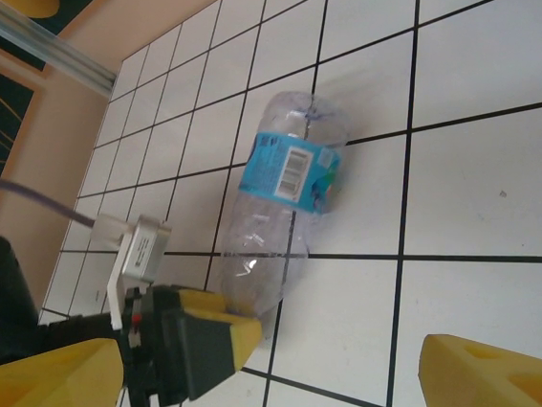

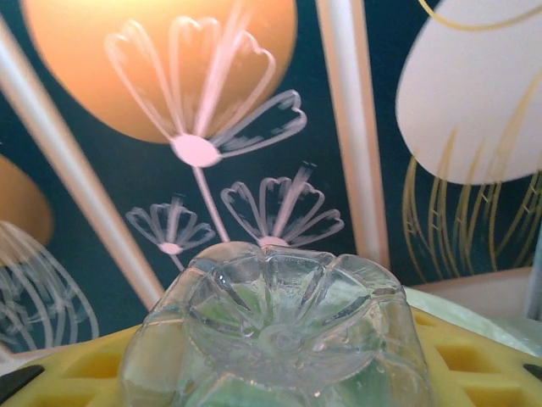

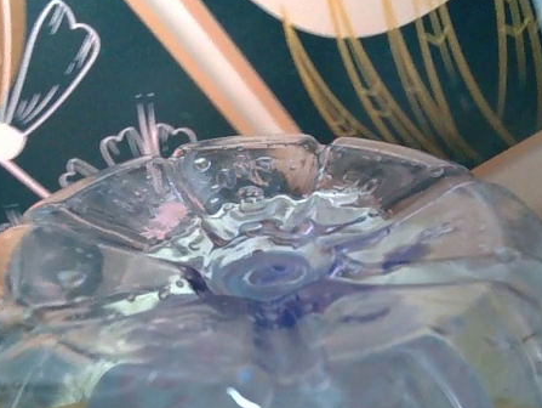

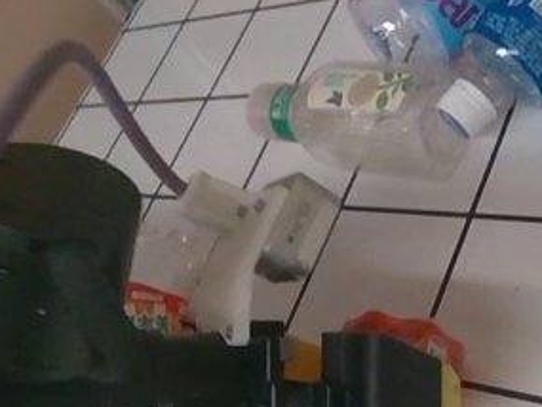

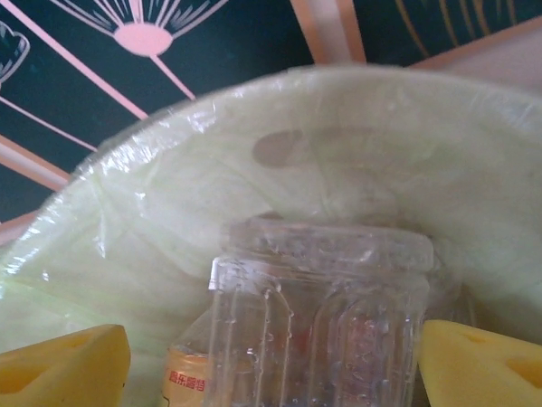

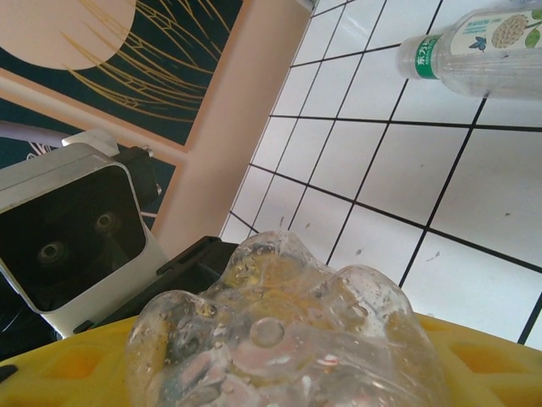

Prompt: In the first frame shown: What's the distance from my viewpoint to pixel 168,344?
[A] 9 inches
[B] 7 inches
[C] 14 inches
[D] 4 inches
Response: [A] 9 inches

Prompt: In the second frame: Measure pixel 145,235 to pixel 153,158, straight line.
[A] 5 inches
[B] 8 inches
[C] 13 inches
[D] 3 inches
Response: [A] 5 inches

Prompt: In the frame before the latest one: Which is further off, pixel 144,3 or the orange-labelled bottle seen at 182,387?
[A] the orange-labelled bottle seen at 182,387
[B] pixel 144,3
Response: [B] pixel 144,3

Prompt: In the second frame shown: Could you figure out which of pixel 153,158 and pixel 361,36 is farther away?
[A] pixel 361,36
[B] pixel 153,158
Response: [B] pixel 153,158

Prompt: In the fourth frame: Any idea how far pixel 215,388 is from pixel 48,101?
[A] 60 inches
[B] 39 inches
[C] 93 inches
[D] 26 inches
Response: [D] 26 inches

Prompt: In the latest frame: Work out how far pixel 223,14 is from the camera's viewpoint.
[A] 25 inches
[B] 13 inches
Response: [A] 25 inches

